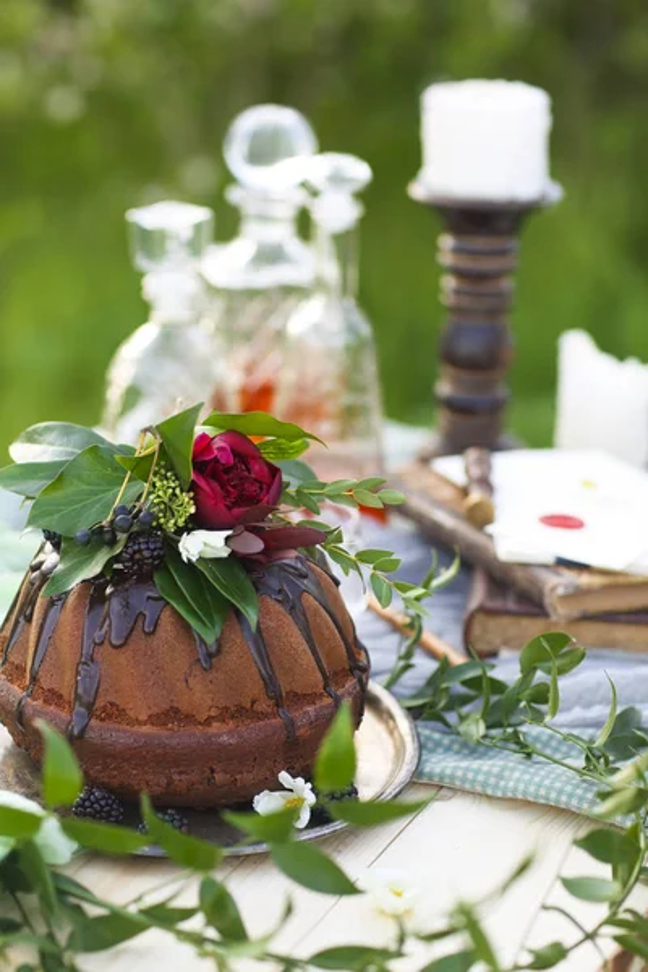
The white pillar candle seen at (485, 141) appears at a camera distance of 1.42 metres.
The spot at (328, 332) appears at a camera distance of 1.44 metres.
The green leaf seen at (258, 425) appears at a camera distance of 1.05 metres.
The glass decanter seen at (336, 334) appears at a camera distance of 1.45 metres.
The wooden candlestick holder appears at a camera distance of 1.47 metres.
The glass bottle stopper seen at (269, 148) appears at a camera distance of 1.47 metres.
